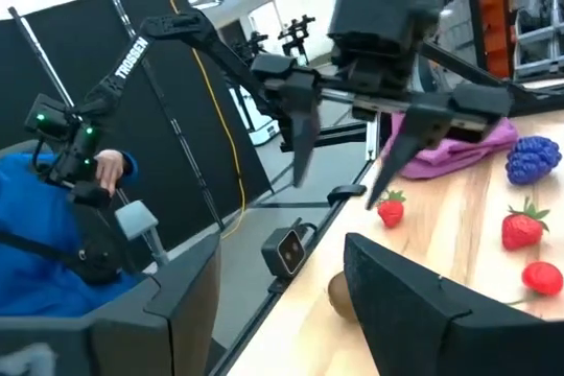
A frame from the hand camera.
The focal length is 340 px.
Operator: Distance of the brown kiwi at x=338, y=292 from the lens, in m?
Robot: Around 0.314 m.
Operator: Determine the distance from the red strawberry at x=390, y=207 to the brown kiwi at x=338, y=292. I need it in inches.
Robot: Around 6.6 in.
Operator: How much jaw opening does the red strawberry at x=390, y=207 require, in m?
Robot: Around 0.032 m.
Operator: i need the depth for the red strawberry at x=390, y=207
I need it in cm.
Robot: Around 42.9 cm.
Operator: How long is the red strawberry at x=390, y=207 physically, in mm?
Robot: Around 50 mm.
